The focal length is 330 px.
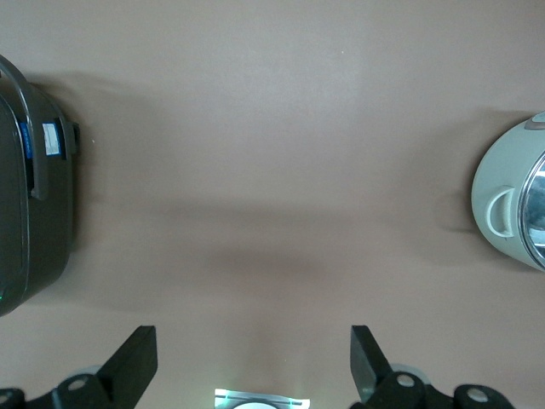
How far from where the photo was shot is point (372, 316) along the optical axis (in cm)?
62.3

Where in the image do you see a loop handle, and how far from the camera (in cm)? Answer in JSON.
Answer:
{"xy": [502, 214], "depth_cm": 46.4}

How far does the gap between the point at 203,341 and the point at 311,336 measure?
20.8cm

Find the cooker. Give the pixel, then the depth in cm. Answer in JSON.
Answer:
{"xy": [30, 196], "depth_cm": 43.1}

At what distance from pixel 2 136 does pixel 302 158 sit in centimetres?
40.9

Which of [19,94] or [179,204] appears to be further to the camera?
[179,204]

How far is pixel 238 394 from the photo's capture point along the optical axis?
66.3 cm

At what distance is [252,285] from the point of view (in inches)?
24.01

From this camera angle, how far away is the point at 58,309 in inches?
24.57

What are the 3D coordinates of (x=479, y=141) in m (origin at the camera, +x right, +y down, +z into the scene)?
(0.343, -0.113, 0.551)

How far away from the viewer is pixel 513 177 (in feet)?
1.501

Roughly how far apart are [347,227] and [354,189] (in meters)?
0.068

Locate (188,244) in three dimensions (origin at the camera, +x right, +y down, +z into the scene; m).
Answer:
(-0.155, 0.065, 0.593)

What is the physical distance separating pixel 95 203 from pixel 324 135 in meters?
0.413

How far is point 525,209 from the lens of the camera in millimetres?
443

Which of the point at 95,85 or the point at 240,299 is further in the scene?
the point at 240,299

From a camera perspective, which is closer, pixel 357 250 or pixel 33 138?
pixel 33 138

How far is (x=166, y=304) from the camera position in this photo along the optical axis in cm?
62.0

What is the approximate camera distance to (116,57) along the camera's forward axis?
0.524 metres
